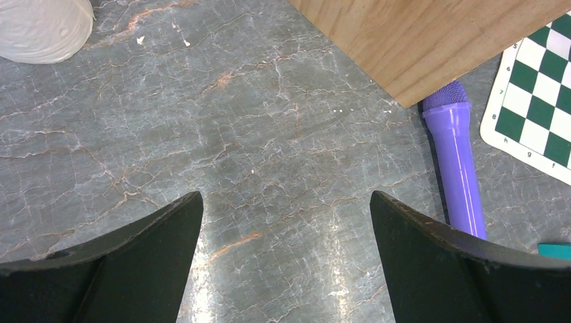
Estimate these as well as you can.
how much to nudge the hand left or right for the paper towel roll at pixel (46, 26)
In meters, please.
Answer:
Left: 0.209 meters
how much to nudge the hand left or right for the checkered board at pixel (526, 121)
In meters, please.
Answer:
Right: 0.308 meters
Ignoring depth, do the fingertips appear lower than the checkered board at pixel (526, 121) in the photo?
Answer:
Yes
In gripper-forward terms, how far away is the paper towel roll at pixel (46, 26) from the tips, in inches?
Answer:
6.7 inches
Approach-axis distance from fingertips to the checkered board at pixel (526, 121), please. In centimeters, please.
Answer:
19.6 centimeters
